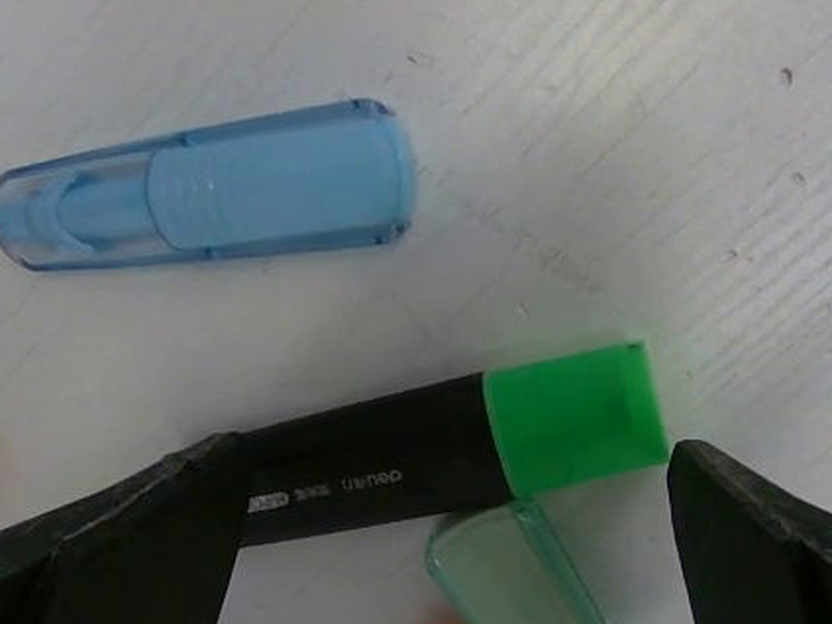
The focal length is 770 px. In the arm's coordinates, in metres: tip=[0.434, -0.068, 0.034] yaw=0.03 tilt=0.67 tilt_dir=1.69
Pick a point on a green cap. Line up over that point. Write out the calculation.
Green cap: pixel (573, 420)
Spot straight below the gripper: (456, 456)
Gap right in the picture ≈ 0.022 m
Gap up in the picture ≈ 0.007 m
Picture right, in the arm's axes = (cos(yaw), sin(yaw)) = (cos(0.03), sin(0.03)) = (1.000, 0.030)
Picture up, in the arm's axes = (-sin(yaw), cos(yaw)) = (-0.030, 1.000)
Move = gap right × picture right + gap up × picture up = 0.022 × (1.000, 0.030) + 0.007 × (-0.030, 1.000) = (0.022, 0.008) m
New position = tip + move = (0.434, -0.068) + (0.022, 0.008) = (0.456, -0.060) m
Distance to move = √(0.022² + 0.008²) = 0.023 m
Lined up to begin with (within 0.02 m)? 0.023 ≥ 0.02, so no
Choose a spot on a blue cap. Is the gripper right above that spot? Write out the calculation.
Blue cap: pixel (312, 177)
Spot straight below the gripper: (456, 456)
Gap right in the picture ≈ -0.025 m
Gap up in the picture ≈ 0.052 m
Picture right, in the arm's axes = (cos(yaw), sin(yaw)) = (cos(0.03), sin(0.03)) = (1.000, 0.030)
Picture up, in the arm's axes = (-sin(yaw), cos(yaw)) = (-0.030, 1.000)
Move = gap right × picture right + gap up × picture up = -0.025 × (1.000, 0.030) + 0.052 × (-0.030, 1.000) = (-0.027, 0.051) m
New position = tip + move = (0.434, -0.068) + (-0.027, 0.051) = (0.407, -0.017) m
Distance to move = √((-0.027)² + 0.051²) = 0.058 m
Lined up (within 0.02 m)? 0.058 ≥ 0.02, so no
